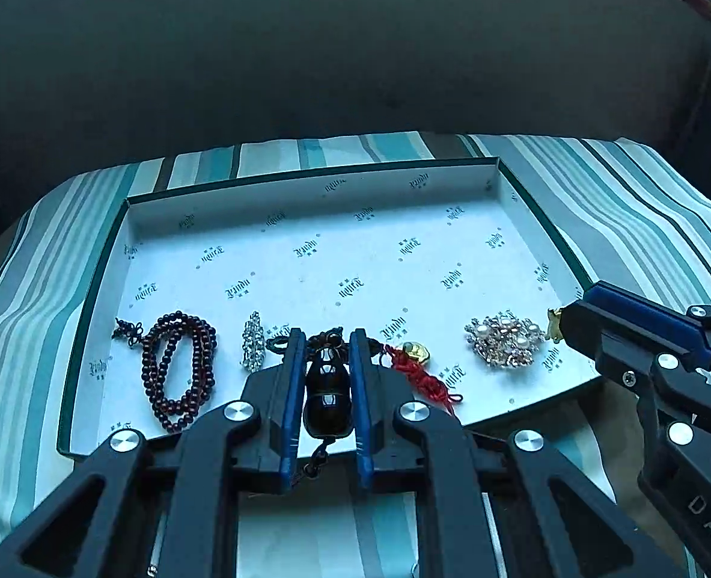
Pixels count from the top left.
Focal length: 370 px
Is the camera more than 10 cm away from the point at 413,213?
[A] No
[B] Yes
[B] Yes
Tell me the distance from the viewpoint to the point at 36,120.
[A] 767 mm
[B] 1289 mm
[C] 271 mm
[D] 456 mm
[D] 456 mm
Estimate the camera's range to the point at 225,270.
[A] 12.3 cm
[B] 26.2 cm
[B] 26.2 cm
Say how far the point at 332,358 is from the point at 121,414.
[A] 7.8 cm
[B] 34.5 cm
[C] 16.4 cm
[C] 16.4 cm
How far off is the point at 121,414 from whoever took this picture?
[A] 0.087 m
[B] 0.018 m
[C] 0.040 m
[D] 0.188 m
[D] 0.188 m
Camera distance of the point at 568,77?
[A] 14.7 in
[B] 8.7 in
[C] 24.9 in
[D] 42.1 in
[C] 24.9 in
